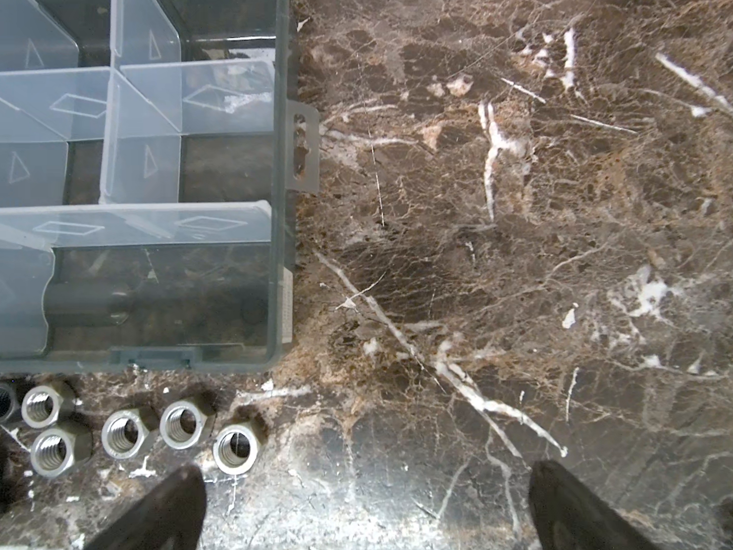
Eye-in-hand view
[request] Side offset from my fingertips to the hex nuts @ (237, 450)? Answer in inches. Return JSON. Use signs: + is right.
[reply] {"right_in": -2.8}
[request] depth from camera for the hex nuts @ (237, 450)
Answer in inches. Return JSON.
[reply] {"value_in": 7.4}
